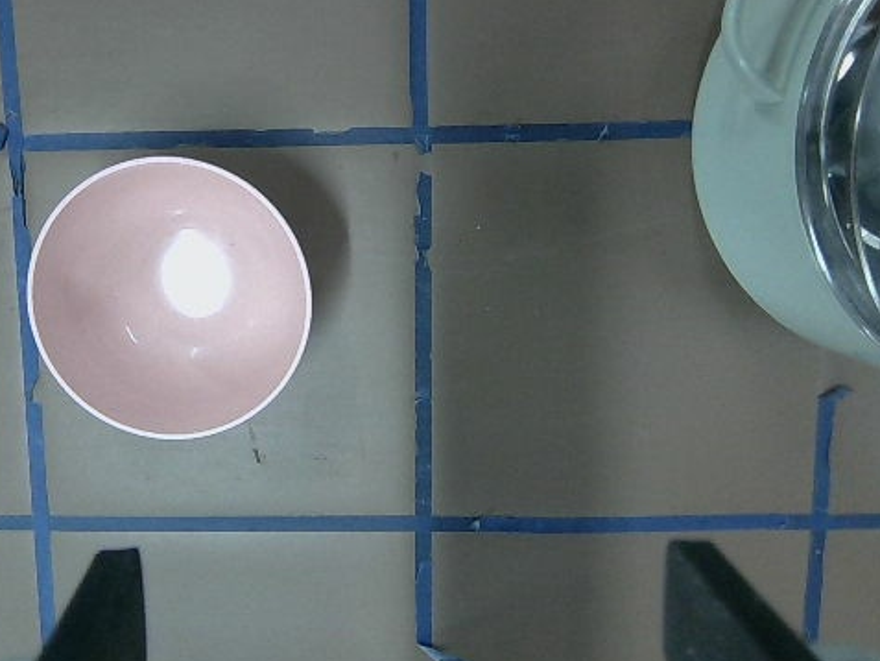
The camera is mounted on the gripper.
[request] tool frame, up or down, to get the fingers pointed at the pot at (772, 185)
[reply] Up.
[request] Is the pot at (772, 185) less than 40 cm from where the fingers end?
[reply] Yep.
